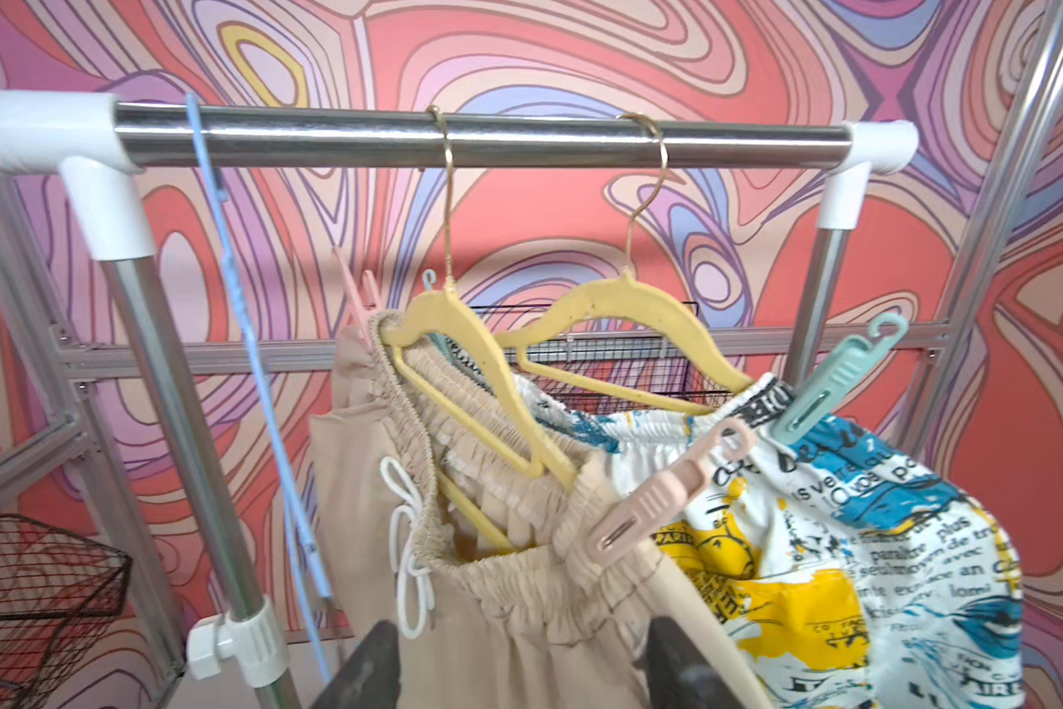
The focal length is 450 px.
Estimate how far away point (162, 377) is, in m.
0.215
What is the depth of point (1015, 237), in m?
0.598
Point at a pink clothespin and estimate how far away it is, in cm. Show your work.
Location: (634, 520)
Opposite edges: (591, 556), (748, 426)
Span in the image = sqrt((748 - 591)^2 + (556 - 426)^2) = 204 px
Real span: about 7.5 cm
Depth = focal length * real span / span in the image = 450 * 7.5 / 204 = 16.5 cm
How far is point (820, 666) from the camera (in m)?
0.241
